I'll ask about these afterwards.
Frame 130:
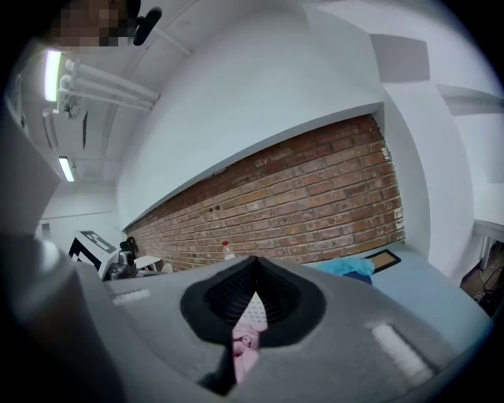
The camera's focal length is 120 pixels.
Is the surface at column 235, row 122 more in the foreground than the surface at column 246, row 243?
yes
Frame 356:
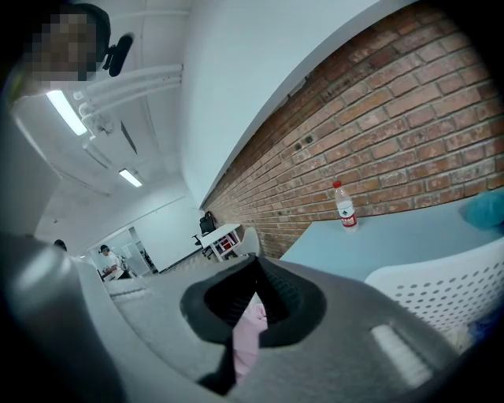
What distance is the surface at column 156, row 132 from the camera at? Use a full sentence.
The image puts the surface at column 156, row 132 at a depth of 1880 mm.
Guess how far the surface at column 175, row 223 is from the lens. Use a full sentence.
From the lens, the surface at column 175, row 223 is about 3543 mm away.
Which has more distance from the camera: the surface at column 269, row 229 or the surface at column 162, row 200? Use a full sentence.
Out of the surface at column 162, row 200 and the surface at column 269, row 229, the one further from the camera is the surface at column 162, row 200.
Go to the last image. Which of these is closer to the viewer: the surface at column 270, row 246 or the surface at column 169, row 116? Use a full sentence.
Of the two, the surface at column 270, row 246 and the surface at column 169, row 116, the one nearest the camera is the surface at column 270, row 246.
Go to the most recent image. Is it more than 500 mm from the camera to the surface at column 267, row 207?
yes
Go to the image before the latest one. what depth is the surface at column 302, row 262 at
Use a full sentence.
Along the camera's viewing axis, the surface at column 302, row 262 is 589 mm out.
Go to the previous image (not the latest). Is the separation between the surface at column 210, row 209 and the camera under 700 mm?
no
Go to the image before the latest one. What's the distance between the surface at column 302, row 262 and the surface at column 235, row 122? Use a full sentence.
distance from the surface at column 302, row 262 to the surface at column 235, row 122 is roughly 843 mm
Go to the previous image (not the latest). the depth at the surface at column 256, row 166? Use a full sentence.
The camera sees the surface at column 256, row 166 at a depth of 676 mm.
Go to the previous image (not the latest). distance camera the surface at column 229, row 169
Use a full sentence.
The surface at column 229, row 169 appears at a camera distance of 754 mm.
